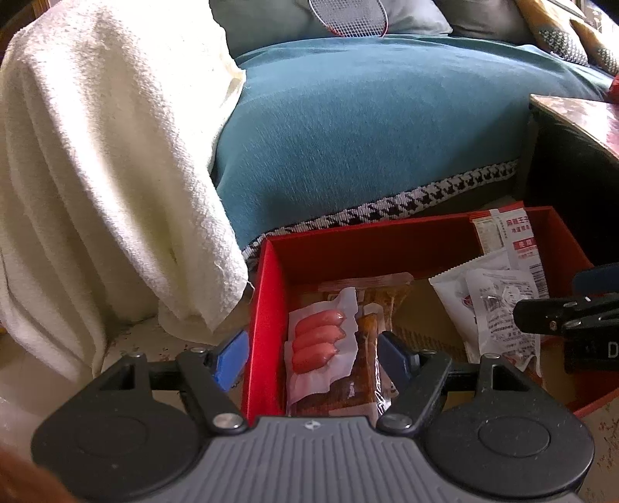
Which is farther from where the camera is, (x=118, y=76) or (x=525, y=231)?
(x=525, y=231)

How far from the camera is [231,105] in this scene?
0.27 m

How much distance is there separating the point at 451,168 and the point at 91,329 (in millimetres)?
420

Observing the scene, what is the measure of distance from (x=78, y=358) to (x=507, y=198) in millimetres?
633

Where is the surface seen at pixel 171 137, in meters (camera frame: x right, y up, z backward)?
(-0.084, 0.078, -0.146)

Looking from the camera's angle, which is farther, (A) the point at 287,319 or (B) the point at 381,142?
(A) the point at 287,319

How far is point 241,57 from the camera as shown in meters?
0.49

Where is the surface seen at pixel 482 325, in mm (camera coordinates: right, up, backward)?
(126, -43, -184)

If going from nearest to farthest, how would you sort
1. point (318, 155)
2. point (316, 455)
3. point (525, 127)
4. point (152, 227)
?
1. point (316, 455)
2. point (152, 227)
3. point (318, 155)
4. point (525, 127)

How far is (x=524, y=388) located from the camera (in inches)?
2.52

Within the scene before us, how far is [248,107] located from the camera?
0.823 feet

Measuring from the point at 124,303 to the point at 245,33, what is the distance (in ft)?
2.06

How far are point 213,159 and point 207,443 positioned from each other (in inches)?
9.69

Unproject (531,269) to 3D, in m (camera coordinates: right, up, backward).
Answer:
(0.191, -0.001, -0.197)

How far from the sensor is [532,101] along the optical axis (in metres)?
0.21

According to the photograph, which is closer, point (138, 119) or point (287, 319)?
point (138, 119)

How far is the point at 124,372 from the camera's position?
0.252 feet

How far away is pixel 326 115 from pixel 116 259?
22.2cm

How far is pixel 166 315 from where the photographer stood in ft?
0.93

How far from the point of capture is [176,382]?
8.8 cm

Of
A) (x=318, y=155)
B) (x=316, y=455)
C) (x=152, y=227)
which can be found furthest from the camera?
(x=318, y=155)

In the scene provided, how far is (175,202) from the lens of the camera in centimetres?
17.1

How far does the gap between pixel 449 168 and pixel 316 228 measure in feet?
0.47
